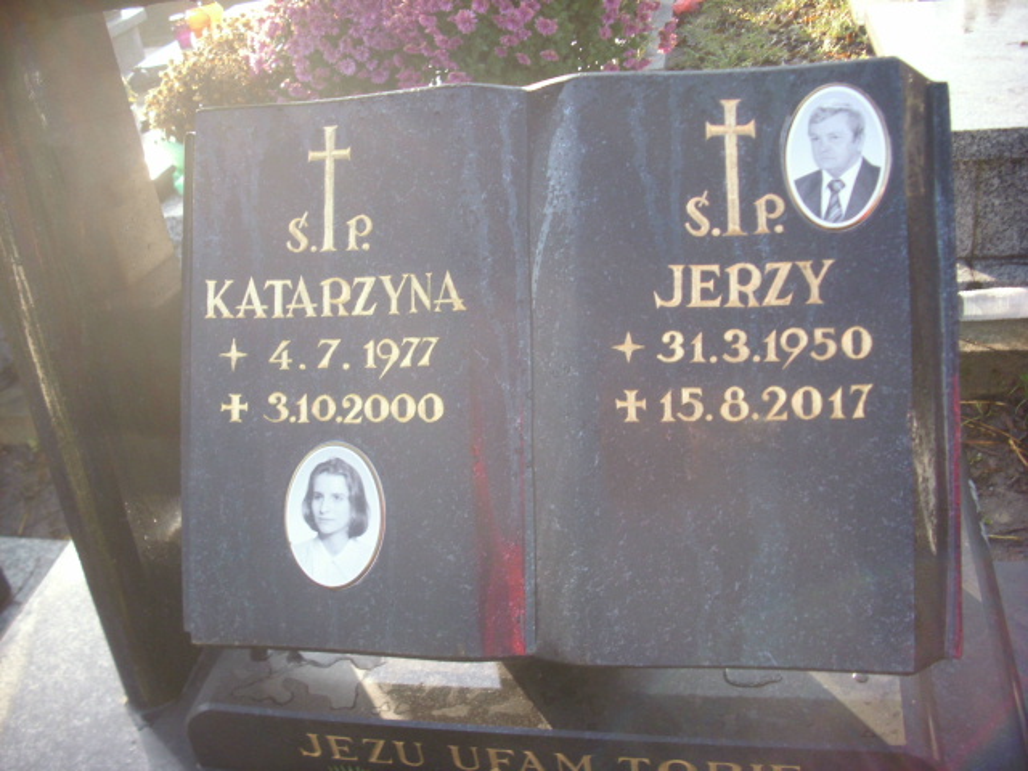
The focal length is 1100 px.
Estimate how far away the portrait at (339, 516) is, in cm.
110.0
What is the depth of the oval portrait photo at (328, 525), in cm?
110.0
